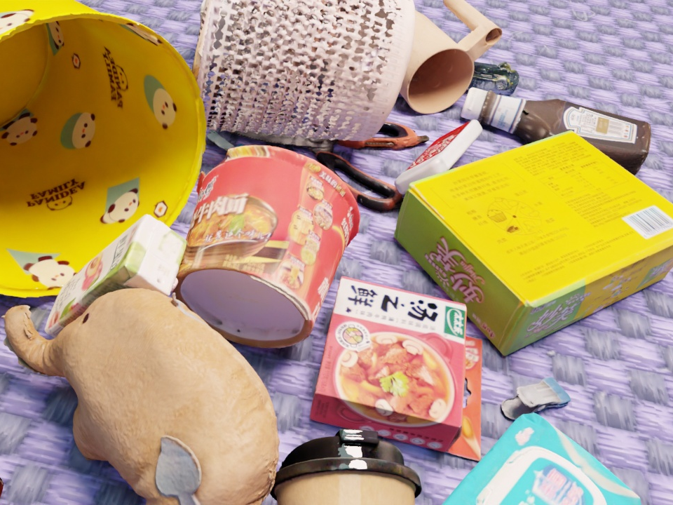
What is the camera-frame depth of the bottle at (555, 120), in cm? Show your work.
Edges: (465, 99), (648, 151)
Actual size parallel to the image plane ≈ 21.3 cm
Size in pixels = √((648 − 465)² + (151 − 99)²) = 190 px
Focal length ≈ 640 px
Depth = focal length × actual size ÷ size in pixels = 640 × 21.3 ÷ 190 = 71.7 cm
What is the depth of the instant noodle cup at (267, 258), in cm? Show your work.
Edges: (308, 157), (224, 337)
Actual size parallel to the image plane ≈ 15.5 cm
Size in pixels = √((308 − 224)² + (337 − 157)²) = 199 px
Depth = focal length × actual size ÷ size in pixels = 640 × 15.5 ÷ 199 = 49.8 cm
